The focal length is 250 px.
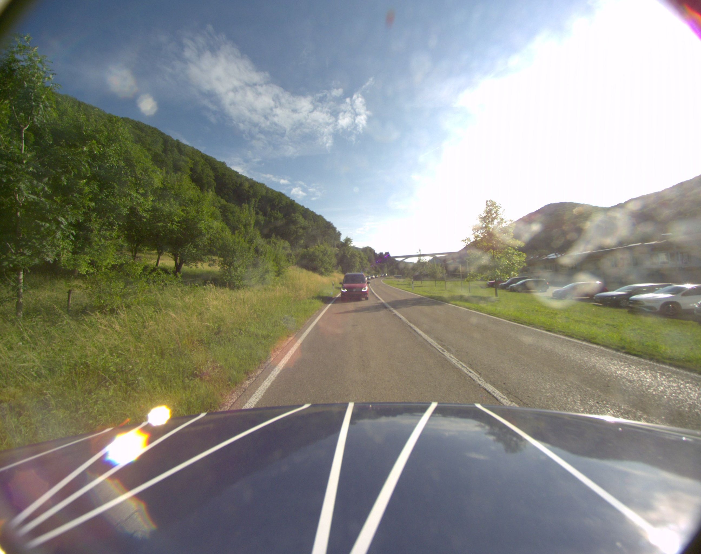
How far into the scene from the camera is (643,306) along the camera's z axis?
546 inches

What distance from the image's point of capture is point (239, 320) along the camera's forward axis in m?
8.33

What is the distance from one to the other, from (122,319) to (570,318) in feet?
51.6

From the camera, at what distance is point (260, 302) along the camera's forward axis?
35.8 feet

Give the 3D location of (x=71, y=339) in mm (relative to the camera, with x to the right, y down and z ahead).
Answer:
(-6359, 1344, 5579)

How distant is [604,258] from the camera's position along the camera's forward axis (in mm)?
37524

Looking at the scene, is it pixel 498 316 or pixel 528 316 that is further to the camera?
pixel 528 316

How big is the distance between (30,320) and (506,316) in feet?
44.9

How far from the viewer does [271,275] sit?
20.5 meters

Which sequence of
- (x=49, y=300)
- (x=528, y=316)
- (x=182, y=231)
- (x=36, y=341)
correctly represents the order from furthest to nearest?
(x=182, y=231), (x=528, y=316), (x=49, y=300), (x=36, y=341)

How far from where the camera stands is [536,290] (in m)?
31.6

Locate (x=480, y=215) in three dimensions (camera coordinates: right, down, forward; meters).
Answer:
(10.31, -5.15, 19.77)

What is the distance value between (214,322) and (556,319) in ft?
40.3

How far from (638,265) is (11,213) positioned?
5198cm

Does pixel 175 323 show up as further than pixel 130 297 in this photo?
No

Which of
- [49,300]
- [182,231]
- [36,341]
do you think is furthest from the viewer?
[182,231]

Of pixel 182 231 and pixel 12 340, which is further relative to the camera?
pixel 182 231

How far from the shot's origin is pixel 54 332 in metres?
5.59

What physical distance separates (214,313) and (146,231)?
26.6 ft

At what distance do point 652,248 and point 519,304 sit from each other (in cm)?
3363

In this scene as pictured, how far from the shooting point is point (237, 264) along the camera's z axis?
46.1ft

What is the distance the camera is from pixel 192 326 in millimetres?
6555

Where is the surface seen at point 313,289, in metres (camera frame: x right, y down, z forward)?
(-3.09, 0.75, 19.95)
